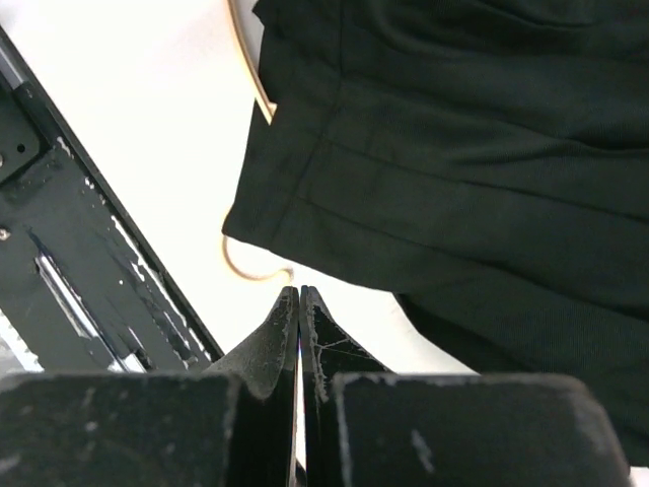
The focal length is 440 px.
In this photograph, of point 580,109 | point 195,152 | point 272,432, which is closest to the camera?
point 272,432

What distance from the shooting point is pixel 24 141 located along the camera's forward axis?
0.982ft

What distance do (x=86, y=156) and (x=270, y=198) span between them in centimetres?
14.1

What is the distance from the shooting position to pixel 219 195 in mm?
308

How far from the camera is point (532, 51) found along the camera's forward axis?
0.899ft

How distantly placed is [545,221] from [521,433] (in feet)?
0.93

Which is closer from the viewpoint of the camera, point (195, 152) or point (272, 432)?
point (272, 432)

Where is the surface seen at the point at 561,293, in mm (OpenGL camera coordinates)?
(153, -33, -291)

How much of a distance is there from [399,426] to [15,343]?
37.7 centimetres

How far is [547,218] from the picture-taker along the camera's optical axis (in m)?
0.28

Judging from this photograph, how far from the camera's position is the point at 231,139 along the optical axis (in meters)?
0.30

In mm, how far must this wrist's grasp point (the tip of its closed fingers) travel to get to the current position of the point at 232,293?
175

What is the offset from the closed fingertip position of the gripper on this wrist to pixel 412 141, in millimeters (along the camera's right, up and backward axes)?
(66, 85, -143)

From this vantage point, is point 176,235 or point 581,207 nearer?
point 581,207

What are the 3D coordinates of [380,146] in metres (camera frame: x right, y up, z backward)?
(0.037, 0.065, -0.296)

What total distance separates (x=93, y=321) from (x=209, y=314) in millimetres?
88

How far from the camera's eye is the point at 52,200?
12.20 inches

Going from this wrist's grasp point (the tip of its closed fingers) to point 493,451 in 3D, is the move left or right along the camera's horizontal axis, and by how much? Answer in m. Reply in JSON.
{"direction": "right", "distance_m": 0.021}

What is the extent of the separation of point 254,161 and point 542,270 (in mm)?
205

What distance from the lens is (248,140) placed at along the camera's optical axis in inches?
11.96

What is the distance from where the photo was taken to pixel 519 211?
28.7cm

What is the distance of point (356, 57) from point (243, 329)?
204mm

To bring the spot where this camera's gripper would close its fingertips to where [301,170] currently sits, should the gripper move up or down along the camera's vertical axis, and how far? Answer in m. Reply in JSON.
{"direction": "up", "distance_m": 0.067}

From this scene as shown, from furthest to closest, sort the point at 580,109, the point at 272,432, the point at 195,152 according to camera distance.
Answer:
the point at 195,152
the point at 580,109
the point at 272,432

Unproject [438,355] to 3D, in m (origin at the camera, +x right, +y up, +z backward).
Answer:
(0.080, -0.079, -0.313)

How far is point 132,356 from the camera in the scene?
318mm
